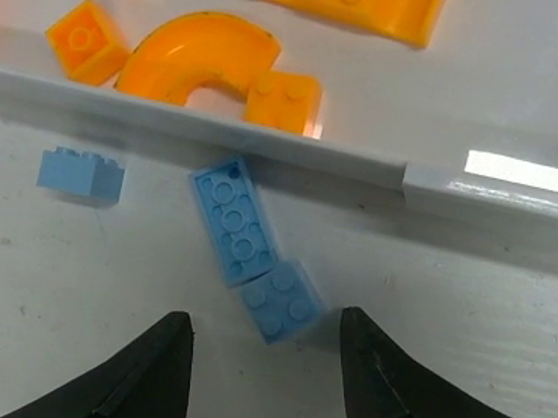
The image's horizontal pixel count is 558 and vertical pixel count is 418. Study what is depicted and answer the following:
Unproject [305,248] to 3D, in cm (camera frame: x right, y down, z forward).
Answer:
(0.7, 1.0, 15.5)

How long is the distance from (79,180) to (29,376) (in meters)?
0.06

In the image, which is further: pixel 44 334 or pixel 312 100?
pixel 44 334

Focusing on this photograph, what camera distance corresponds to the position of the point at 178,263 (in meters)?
0.16

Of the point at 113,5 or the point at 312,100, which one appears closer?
the point at 312,100

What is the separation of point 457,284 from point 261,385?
5.7 cm

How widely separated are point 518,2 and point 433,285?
0.07 m

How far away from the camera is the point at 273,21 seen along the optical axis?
0.16 m

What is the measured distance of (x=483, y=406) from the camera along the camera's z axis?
3.29 inches

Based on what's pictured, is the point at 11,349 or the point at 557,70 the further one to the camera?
the point at 11,349

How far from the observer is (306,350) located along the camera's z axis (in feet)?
0.50

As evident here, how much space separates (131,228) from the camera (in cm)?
16.7

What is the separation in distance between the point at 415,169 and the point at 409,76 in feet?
0.16

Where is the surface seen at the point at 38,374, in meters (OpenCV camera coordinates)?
(-0.070, 0.048, 0.170)

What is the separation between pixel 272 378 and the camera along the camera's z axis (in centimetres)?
15.5

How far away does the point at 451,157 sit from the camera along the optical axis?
0.14m

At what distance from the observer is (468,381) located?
14.3 cm

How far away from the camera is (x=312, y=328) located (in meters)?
0.15

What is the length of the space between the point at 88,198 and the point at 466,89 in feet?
0.35

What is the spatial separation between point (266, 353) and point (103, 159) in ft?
0.23

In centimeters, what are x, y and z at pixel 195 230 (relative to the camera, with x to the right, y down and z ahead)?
(-2.3, 0.6, 16.3)
